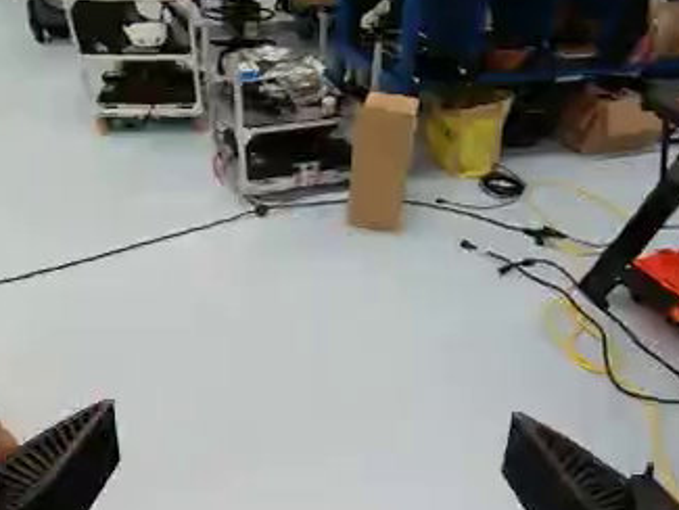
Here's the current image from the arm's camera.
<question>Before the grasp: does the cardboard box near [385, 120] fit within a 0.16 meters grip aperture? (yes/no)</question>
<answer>no</answer>
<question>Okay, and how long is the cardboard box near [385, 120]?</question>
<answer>~0.48 meters</answer>
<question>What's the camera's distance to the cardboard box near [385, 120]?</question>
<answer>~1.70 meters</answer>
